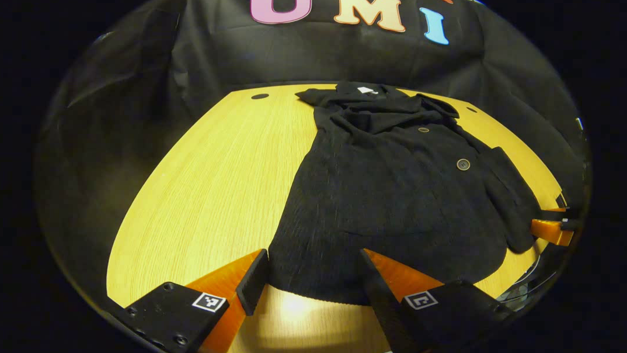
<question>Please verify whether the lens is less than 40 cm from the garment at column 393, row 199.</question>
<answer>yes</answer>
<question>Which object lies further away from the lens, the desk at column 212, row 187 or pixel column 257, row 48? Reply in plain English.</question>
<answer>As for the desk at column 212, row 187 and pixel column 257, row 48, the farther away is pixel column 257, row 48.</answer>
<question>Tell me how far into the scene pixel column 380, row 311 sits, measured from the camera. Reply in plain English.</question>
<answer>Pixel column 380, row 311 appears at a camera distance of 7.7 cm.</answer>
<question>distance from camera to pixel column 190, row 122? Reply in plain English.</question>
<answer>Pixel column 190, row 122 is at a depth of 69.6 cm.</answer>
<question>Where along the depth axis is pixel column 436, row 88, counting from the camera? Reply in plain English.</question>
<answer>In this image, the depth of pixel column 436, row 88 is roughly 70.2 cm.</answer>
<question>The desk at column 212, row 187 from the garment at column 393, row 199, distance? Reply in plain English.</question>
<answer>The vector from the desk at column 212, row 187 to the garment at column 393, row 199 has a length of 20.8 cm.</answer>
<question>Tell me the distance between pixel column 155, row 147 and pixel column 380, row 311. Reply in plain English.</question>
<answer>Taking depth into account, pixel column 155, row 147 and pixel column 380, row 311 are 74.8 cm apart.</answer>
<question>what is distance of pixel column 155, row 147 to the camera
Reply in plain English.</question>
<answer>The estimated depth of pixel column 155, row 147 from the camera is 47.0 cm.</answer>
